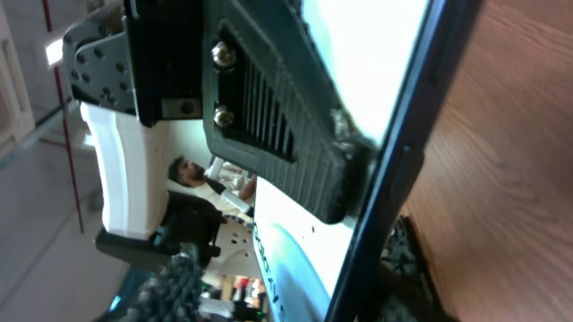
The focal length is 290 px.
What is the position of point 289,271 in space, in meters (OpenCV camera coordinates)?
(0.002, 0.037, 0.096)

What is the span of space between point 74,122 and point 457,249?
4.291 metres

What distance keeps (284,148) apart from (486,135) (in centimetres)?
50.1

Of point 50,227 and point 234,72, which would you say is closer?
point 234,72

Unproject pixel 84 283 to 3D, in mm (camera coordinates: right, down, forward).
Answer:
(-2543, 1591, 3670)

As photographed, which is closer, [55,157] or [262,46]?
[262,46]

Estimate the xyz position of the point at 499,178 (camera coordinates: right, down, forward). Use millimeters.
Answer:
(308, 27, 412)

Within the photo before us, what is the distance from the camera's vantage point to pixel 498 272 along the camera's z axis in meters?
0.375

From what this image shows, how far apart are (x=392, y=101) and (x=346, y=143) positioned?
0.44 inches

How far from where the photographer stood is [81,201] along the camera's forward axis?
13.157 ft

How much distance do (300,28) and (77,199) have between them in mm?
4834

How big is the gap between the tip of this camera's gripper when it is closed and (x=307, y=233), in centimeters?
2.3

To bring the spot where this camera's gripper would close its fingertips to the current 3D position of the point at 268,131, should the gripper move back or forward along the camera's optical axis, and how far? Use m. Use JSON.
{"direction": "back", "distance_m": 0.017}

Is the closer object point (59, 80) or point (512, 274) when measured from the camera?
point (512, 274)

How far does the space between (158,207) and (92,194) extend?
183.22 inches

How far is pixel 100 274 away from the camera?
12.430 ft

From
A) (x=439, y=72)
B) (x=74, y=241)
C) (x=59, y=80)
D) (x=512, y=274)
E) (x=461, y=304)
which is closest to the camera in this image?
(x=439, y=72)

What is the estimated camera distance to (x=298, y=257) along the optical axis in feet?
0.284

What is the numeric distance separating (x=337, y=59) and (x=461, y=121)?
0.553 m

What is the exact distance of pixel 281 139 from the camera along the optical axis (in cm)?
7.0

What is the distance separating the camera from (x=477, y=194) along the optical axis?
1.435 ft

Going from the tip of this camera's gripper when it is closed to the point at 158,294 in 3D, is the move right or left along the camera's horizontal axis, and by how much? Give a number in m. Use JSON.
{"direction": "left", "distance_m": 0.029}

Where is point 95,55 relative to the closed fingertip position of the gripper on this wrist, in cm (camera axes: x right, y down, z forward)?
(-13.3, -10.8, 10.9)

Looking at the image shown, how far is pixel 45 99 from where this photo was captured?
3.056 meters

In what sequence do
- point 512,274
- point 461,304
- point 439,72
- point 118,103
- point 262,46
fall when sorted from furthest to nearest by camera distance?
point 461,304 → point 512,274 → point 118,103 → point 262,46 → point 439,72

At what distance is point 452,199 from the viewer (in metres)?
0.482

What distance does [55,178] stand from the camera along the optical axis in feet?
11.817
